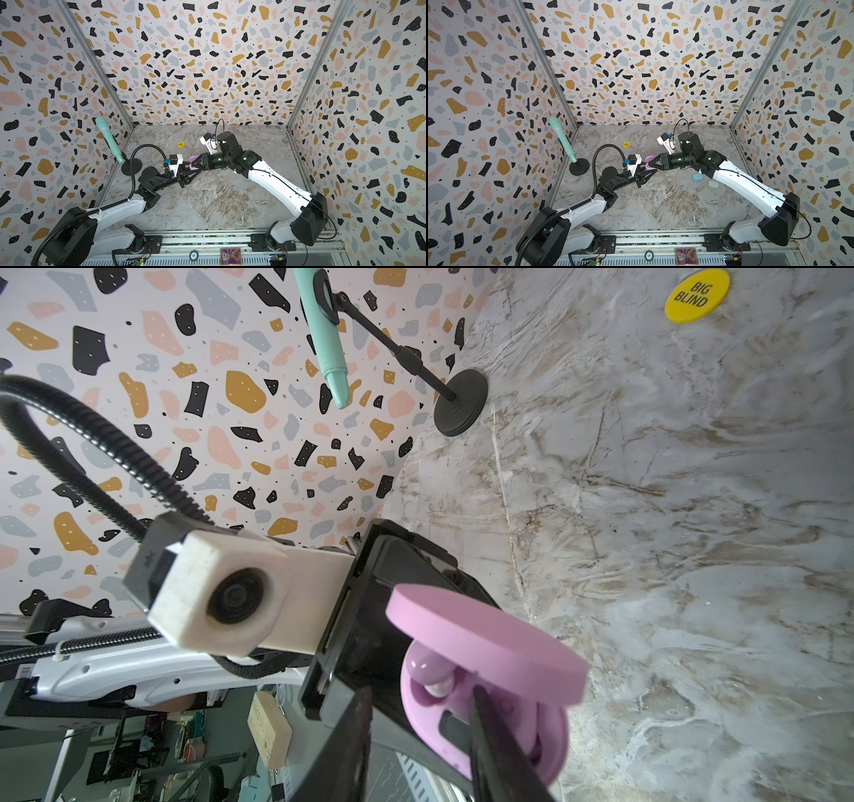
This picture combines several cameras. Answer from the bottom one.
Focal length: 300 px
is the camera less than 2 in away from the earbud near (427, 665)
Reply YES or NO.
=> NO
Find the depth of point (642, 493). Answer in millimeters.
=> 310 mm
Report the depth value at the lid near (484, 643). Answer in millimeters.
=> 70 mm
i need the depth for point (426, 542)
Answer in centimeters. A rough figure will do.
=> 17 cm
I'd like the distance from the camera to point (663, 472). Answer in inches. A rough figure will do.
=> 12 in
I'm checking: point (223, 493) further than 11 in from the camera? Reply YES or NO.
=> YES
